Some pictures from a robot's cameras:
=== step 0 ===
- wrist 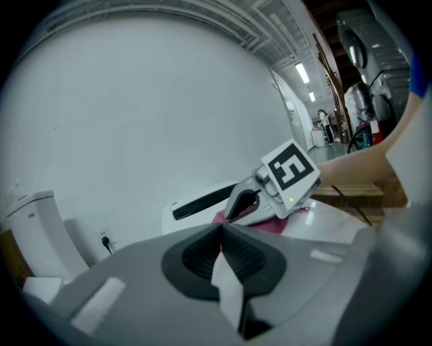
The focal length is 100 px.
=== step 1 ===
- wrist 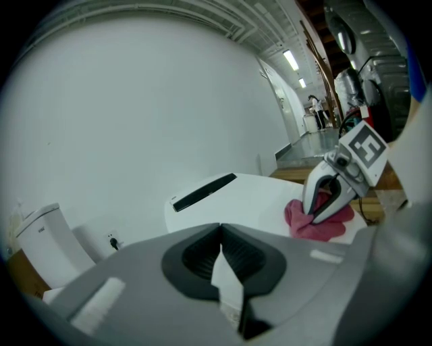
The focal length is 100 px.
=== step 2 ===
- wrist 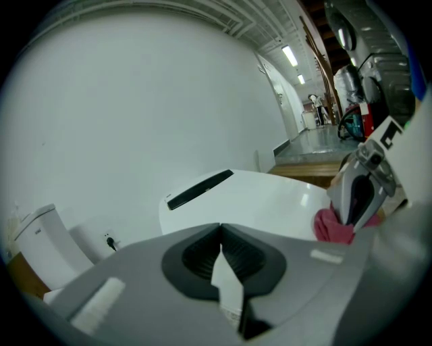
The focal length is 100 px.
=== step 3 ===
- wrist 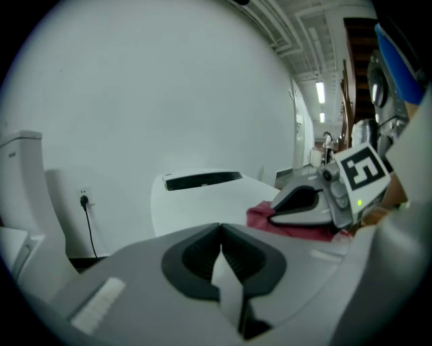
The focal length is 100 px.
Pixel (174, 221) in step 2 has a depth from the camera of 0.25 metres.
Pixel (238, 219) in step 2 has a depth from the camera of 0.21 metres.
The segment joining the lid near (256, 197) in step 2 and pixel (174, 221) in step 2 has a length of 0.24 metres.
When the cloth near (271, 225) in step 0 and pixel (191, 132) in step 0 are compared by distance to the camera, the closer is the cloth near (271, 225) in step 0.
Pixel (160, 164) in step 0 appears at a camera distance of 0.47 metres.
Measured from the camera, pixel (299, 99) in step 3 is 1.80 metres away.
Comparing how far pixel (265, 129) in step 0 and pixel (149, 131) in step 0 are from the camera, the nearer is pixel (149, 131) in step 0.
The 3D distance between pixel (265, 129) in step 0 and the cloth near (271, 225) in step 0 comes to 1.10 metres.
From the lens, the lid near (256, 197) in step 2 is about 0.27 metres away.
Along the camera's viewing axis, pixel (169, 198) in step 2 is 0.34 metres out.
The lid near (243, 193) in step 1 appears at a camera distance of 0.33 metres.
